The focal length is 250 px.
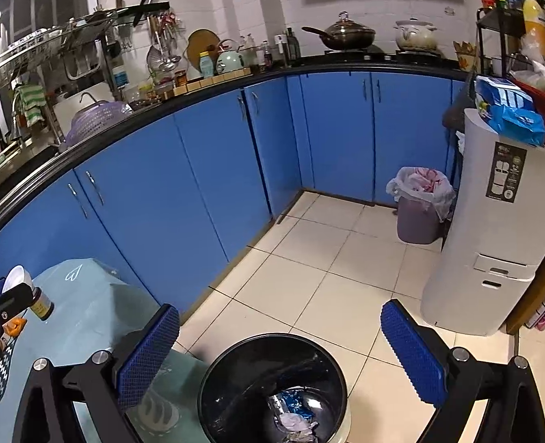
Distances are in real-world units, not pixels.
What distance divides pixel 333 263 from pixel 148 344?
1056mm

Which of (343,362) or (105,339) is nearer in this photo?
(105,339)

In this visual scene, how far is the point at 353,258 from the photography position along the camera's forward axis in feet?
3.54

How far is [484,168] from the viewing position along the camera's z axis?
0.38 metres

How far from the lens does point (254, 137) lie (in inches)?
42.74

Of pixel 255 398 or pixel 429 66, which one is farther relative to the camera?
pixel 429 66

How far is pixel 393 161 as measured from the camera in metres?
1.12

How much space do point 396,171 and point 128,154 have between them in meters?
1.17

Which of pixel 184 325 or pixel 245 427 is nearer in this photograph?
pixel 245 427

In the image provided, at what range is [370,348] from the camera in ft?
2.38

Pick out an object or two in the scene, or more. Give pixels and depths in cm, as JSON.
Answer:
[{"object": "black bin", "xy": [274, 399], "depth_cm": 45.4}, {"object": "wok", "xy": [347, 34], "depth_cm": 101.7}, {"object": "counter", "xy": [240, 83], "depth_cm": 92.5}]

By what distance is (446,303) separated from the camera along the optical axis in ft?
2.10

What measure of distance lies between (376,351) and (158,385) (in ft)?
2.27

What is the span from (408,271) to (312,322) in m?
0.48

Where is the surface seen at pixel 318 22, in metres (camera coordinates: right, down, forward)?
(0.301, -1.363, 1.283)

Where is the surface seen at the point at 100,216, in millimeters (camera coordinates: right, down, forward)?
(-496, -21, 597)

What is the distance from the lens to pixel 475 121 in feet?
1.22

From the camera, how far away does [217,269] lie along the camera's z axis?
1.08 metres
